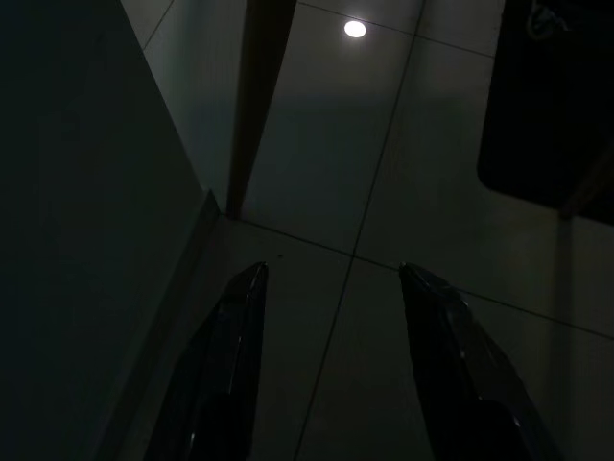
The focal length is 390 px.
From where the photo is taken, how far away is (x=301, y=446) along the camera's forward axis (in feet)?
2.128

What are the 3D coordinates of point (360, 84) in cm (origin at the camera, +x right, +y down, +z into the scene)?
(12.8, -35.9, 93.2)

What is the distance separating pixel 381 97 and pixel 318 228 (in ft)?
1.205

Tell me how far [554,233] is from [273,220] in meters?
0.606

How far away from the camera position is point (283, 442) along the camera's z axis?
0.650 metres

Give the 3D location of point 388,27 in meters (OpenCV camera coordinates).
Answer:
(0.208, -0.529, 0.987)

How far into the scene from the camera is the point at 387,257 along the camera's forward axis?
783 millimetres

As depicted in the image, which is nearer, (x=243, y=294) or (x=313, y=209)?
(x=243, y=294)

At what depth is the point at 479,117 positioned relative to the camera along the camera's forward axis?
90.3cm

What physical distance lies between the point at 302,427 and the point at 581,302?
620 mm

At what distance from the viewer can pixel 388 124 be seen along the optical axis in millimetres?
888

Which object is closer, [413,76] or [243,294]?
[243,294]

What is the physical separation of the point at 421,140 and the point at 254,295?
0.861m

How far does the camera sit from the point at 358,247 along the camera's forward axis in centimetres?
78.8

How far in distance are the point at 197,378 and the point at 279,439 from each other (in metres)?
0.665

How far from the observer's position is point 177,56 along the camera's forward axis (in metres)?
0.930

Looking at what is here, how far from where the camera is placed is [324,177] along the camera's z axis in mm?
838

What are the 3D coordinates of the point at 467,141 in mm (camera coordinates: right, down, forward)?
(369, -208, 882)

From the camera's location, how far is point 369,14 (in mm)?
1003

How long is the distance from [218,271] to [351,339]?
0.286 m
